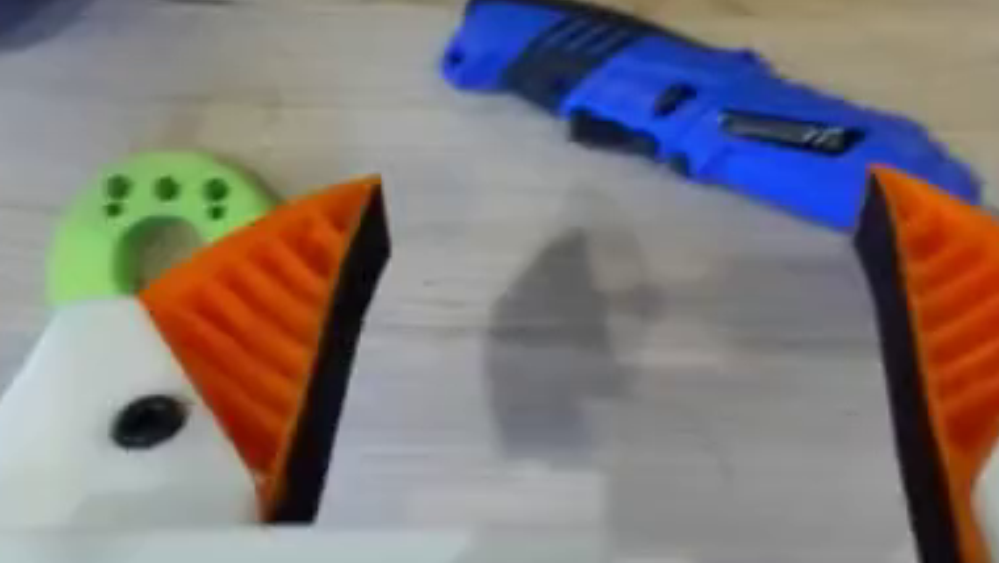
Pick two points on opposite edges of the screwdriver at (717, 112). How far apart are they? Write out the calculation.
Physical size ≈ 5.3 cm
Endpoints: (694, 180), (739, 50)
Size in the image = sqrt((739 - 694)^2 + (180 - 50)^2) = 138 px
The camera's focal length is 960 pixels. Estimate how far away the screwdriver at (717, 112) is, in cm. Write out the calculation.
Distance = focal length * physical size / size in the image = 960 * 5.3 / 138 = 36.9 cm
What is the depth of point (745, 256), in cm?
37.9
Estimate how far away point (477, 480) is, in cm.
36.6
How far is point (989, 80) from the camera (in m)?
0.390
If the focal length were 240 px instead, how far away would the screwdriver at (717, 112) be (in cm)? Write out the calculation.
Distance = focal length * physical size / size in the image = 240 * 5.3 / 138 = 9.2 cm
